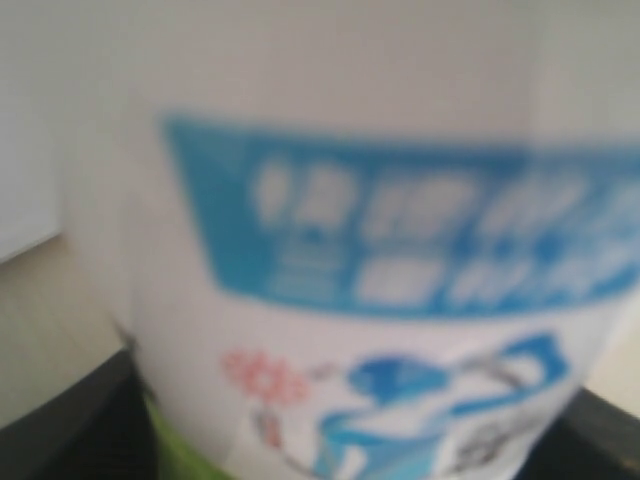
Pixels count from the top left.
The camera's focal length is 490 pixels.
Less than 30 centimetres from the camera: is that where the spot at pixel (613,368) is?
Yes.
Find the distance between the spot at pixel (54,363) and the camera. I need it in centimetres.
14.8 centimetres.
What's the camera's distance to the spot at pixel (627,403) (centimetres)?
20.1 centimetres.
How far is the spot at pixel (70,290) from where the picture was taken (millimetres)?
166 millimetres.
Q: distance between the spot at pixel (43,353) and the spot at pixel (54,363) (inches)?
0.2 inches.
